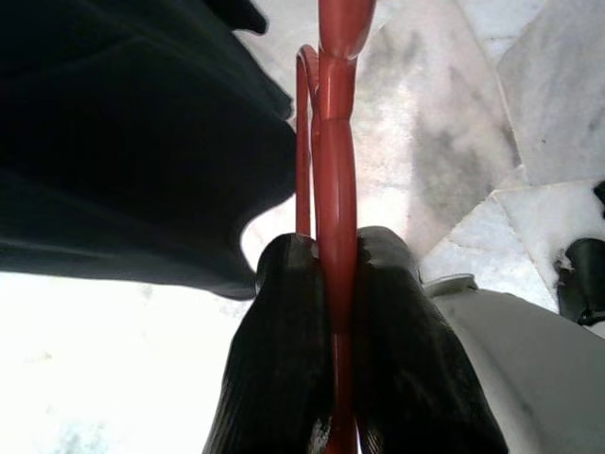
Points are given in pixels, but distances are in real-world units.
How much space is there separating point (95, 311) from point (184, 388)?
215 millimetres

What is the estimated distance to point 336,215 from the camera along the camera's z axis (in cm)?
7.9

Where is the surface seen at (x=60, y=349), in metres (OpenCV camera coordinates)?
(-0.455, 0.223, 0.718)

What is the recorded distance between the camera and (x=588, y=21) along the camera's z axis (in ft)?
1.912

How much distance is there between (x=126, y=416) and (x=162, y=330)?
179mm

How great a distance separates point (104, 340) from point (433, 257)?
23.76 inches

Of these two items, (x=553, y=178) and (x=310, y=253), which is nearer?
(x=310, y=253)

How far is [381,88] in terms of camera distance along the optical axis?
62.3cm

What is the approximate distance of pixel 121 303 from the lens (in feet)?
2.287

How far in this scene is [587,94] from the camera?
58.7 centimetres

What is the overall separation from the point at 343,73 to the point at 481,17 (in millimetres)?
665

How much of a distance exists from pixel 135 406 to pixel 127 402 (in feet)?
0.057

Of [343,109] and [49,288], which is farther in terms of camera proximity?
[49,288]

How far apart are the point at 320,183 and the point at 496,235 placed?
0.609 metres

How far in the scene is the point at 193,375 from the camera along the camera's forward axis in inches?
27.14

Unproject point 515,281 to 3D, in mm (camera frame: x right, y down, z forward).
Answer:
(337, 82, 609)

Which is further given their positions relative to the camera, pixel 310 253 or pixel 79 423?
pixel 79 423

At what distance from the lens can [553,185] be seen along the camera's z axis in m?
0.597

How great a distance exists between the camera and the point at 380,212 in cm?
63.1

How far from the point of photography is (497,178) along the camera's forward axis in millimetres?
606

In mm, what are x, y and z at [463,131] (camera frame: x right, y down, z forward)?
(254, -156, 610)
